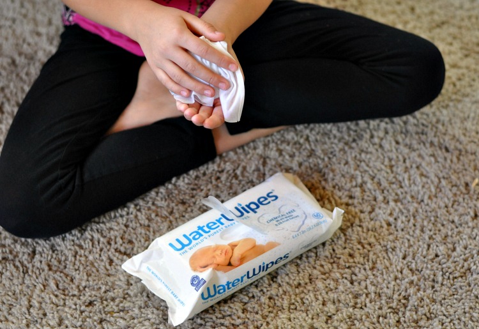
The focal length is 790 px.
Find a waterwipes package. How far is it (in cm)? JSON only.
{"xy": [233, 244], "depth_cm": 80.5}
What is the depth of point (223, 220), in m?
0.829
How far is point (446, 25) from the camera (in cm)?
112.7
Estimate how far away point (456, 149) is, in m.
0.954
